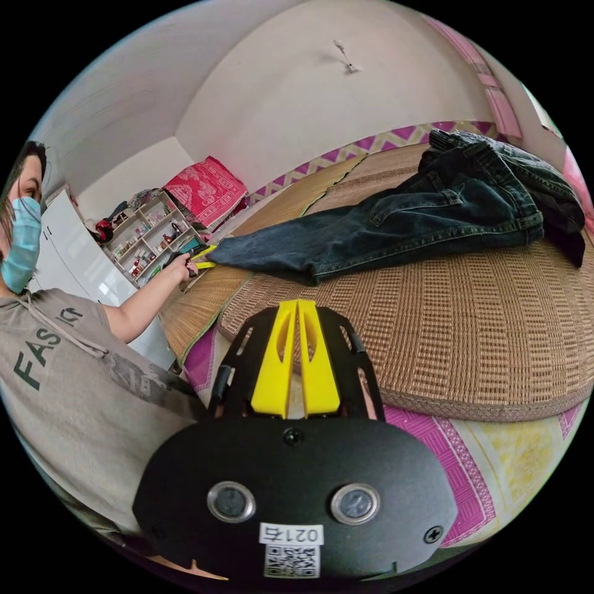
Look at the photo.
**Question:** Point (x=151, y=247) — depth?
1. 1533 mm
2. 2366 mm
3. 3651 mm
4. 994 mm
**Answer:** 2

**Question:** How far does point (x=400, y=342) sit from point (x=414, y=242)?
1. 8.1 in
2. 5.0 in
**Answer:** 1

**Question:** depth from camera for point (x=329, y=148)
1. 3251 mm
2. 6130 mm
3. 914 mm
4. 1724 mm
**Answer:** 4

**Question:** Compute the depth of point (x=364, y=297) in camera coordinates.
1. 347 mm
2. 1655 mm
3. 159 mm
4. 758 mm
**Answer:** 1

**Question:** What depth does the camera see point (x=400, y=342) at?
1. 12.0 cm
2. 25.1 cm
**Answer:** 2

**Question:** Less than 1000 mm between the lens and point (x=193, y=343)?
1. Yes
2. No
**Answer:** 1

